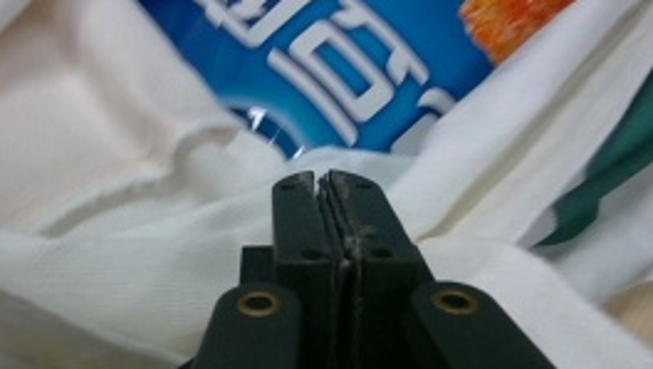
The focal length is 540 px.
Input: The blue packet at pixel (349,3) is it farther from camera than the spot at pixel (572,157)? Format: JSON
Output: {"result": true}
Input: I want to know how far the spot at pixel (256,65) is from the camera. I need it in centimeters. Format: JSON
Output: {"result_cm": 16}
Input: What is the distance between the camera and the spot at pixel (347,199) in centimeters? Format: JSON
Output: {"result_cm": 9}
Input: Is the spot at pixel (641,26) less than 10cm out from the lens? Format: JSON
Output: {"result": false}
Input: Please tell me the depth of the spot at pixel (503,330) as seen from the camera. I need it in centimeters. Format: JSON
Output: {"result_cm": 7}
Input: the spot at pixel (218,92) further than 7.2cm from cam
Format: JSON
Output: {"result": true}
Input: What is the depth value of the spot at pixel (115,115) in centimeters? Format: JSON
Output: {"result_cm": 13}
